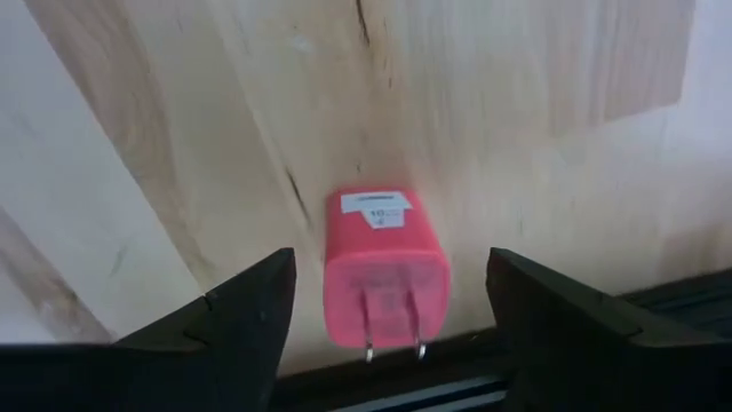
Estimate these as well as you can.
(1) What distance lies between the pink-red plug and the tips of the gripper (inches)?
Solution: 0.6
